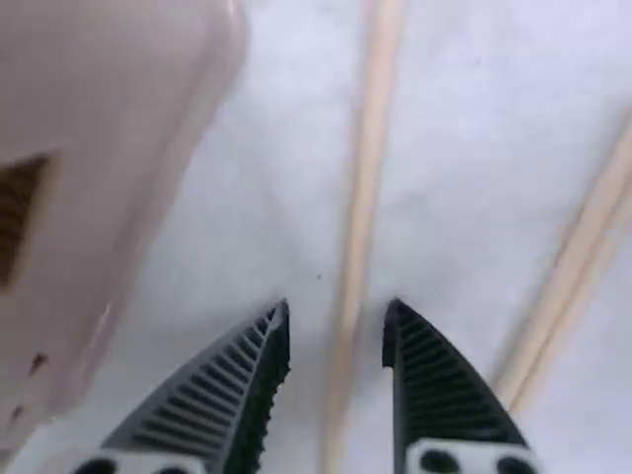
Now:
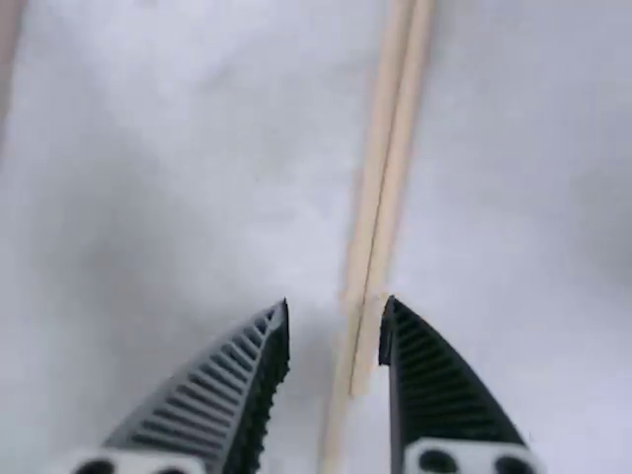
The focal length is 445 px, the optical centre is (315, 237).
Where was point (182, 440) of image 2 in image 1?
on the gripper
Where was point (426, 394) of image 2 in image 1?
on the gripper
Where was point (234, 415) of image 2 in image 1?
on the gripper
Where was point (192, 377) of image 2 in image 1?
on the gripper
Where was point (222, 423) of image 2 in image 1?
on the gripper
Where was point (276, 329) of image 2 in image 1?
on the gripper
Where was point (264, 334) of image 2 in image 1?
on the gripper
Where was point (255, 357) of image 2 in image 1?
on the gripper
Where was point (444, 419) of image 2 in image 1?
on the gripper
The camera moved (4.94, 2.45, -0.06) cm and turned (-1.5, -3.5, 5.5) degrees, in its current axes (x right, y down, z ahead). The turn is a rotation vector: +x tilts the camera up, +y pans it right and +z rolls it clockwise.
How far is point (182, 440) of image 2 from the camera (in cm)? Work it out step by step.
Same point in image 1: it moves with the camera, so can't triangulate
Depth ≈ 8.1 cm
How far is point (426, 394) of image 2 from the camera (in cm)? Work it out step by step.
Same point in image 1: it moves with the camera, so can't triangulate
Depth ≈ 9.1 cm
